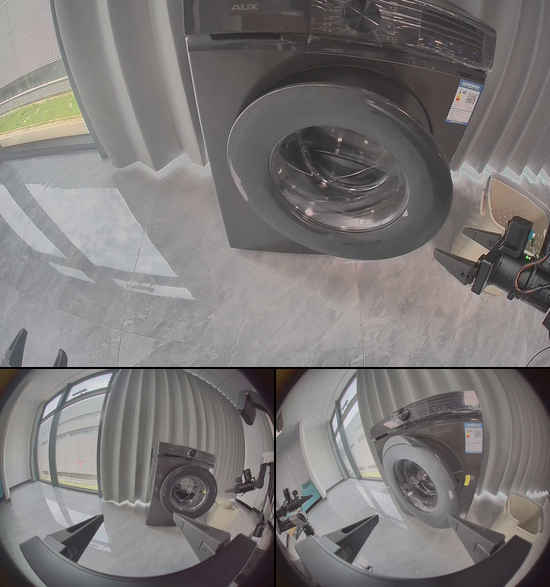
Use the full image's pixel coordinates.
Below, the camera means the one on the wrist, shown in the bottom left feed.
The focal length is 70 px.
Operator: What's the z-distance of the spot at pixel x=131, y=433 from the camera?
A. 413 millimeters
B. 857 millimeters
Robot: B
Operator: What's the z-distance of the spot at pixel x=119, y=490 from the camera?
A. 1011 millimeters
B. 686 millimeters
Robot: A
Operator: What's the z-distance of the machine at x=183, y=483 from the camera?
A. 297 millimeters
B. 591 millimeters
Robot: B
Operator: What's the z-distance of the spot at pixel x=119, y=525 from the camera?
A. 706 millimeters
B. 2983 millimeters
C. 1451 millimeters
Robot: A
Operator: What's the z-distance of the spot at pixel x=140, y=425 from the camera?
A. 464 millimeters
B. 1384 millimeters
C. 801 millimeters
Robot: C
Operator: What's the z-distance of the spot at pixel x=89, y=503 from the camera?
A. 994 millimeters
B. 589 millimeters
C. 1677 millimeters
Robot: A
